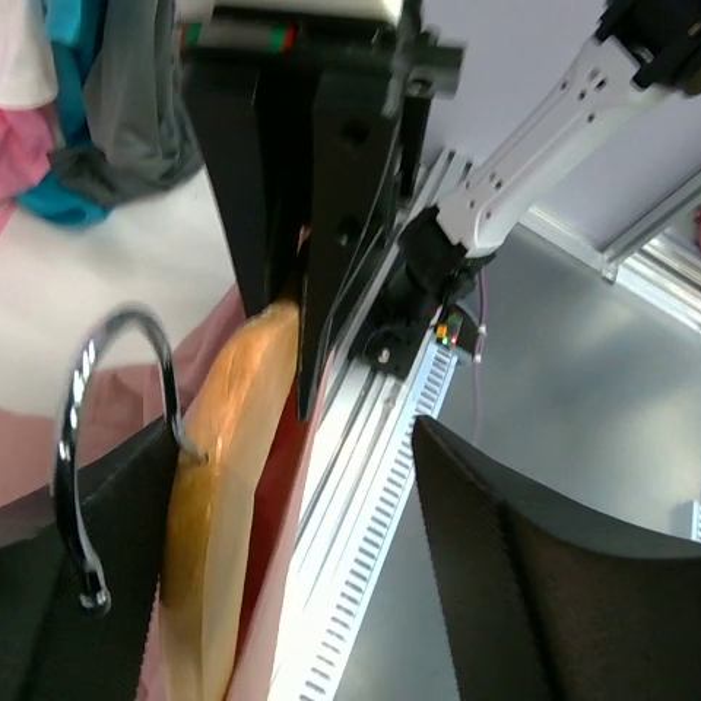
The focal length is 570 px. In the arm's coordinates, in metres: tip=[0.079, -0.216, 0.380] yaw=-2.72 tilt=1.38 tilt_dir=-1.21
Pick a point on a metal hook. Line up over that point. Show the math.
Metal hook: at (79, 554)
Going straight down, the gripper lands at: (275, 454)
Offset right in the picture ≈ -0.045 m
Offset up in the picture ≈ -0.041 m
Picture right, in the arm's axes = (cos(yaw), sin(yaw)) = (cos(-2.72), sin(-2.72)) = (-0.912, -0.409)
Picture up, in the arm's axes = (-sin(yaw), cos(yaw)) = (0.409, -0.912)
Move = offset right * picture right + offset up * picture up = -0.045 * (-0.912, -0.409) + (-0.041) * (0.409, -0.912) = (0.024, 0.056) m
New position = tip + move = (0.079, -0.216) + (0.024, 0.056) = (0.103, -0.160) m
Distance to move = sqrt(0.024^2 + 0.056^2) = 0.061 m
Lined up already (within 0.02 m)? 0.061 >= 0.02, so no
